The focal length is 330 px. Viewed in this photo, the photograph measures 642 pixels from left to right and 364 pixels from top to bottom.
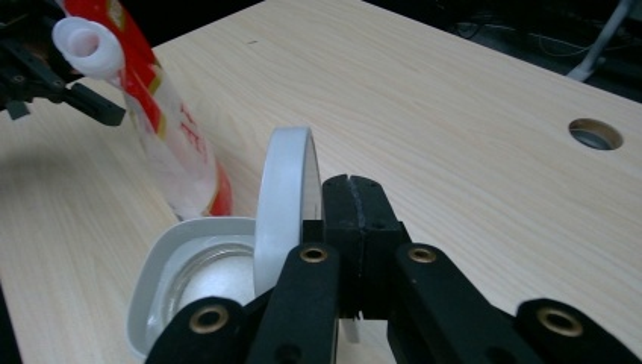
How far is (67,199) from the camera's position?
13.02 inches

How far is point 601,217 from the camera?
284 millimetres

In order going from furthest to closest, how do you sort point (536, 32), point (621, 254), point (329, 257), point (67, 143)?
1. point (536, 32)
2. point (67, 143)
3. point (621, 254)
4. point (329, 257)

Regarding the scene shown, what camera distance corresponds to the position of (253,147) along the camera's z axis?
36.2 cm

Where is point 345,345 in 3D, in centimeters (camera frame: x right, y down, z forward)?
(1.8, 11.6, 23.2)

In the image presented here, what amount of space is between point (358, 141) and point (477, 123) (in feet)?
0.45

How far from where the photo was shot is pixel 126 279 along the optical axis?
10.73 inches

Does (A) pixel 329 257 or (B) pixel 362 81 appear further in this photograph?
(B) pixel 362 81

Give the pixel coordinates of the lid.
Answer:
(283,208)

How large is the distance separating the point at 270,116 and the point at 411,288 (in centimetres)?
35.2

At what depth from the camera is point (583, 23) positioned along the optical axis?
1.56 metres

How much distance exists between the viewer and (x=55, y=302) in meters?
0.26

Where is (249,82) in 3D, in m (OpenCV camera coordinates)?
(-0.095, -0.132, 0.438)

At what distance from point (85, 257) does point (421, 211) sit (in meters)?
0.30

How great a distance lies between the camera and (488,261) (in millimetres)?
265

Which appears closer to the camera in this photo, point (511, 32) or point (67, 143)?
point (67, 143)

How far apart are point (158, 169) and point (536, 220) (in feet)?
0.99

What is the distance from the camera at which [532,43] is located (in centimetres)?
149.8
